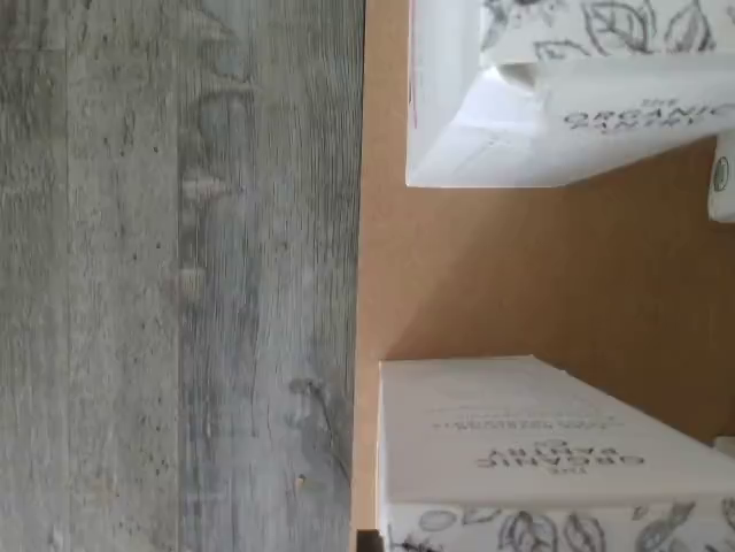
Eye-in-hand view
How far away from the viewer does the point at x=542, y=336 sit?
29.3 centimeters
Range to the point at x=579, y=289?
29.1 centimeters
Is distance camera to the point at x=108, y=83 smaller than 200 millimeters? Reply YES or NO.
NO
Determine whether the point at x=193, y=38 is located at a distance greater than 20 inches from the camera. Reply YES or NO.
NO
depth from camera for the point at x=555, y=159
18.9 centimeters
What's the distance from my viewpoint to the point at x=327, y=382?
36.5 centimeters
